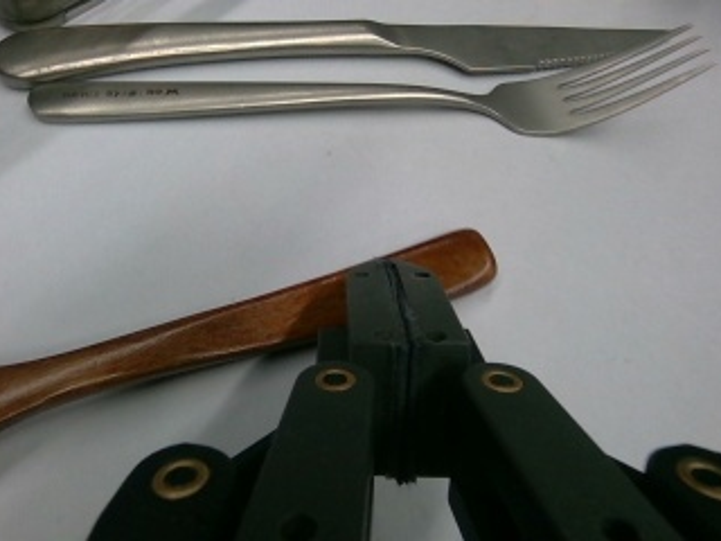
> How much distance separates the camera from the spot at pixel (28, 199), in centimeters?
The spot at pixel (28, 199) sits about 11.4 centimeters away.
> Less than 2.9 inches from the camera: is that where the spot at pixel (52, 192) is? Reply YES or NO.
NO.
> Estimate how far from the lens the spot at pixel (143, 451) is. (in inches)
It's about 3.7 inches away.
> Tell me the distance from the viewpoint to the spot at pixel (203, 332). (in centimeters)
Roughly 10.0 centimeters.
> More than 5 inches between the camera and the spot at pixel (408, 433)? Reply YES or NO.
NO.
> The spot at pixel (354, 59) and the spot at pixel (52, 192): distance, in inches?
Roughly 3.8 inches in a straight line.
